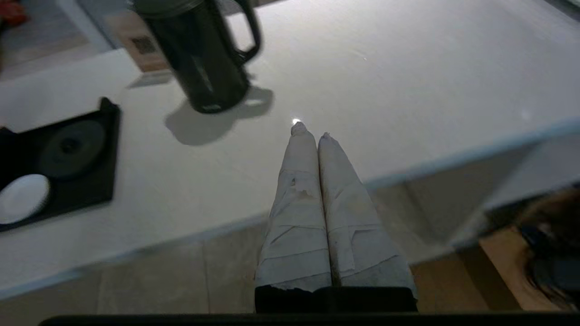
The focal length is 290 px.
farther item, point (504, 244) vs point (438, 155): Point (504, 244)
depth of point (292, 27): 71.8 cm
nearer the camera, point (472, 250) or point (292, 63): Point (292, 63)
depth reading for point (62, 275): 47.0 cm
